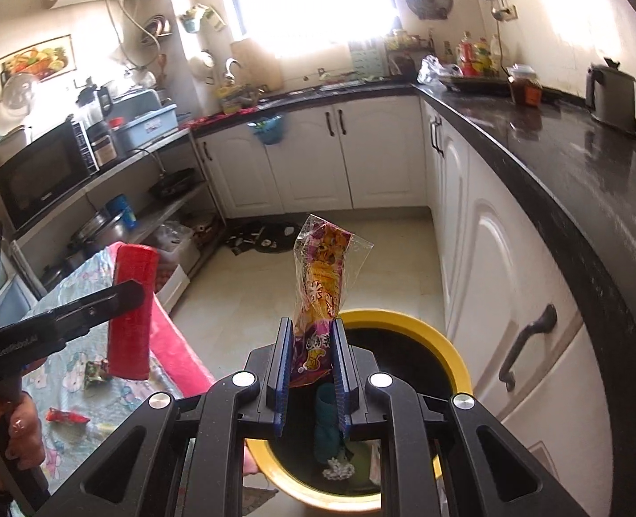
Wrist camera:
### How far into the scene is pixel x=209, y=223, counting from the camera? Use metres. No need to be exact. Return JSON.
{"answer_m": 1.56}

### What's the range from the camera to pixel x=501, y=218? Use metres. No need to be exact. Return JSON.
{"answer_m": 0.28}

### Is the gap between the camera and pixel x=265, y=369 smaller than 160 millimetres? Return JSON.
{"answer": true}

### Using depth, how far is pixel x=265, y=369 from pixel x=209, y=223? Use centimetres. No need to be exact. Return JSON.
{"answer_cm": 163}

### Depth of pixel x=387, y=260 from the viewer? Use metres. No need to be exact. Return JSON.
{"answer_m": 1.26}

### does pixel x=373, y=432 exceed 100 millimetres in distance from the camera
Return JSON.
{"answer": false}

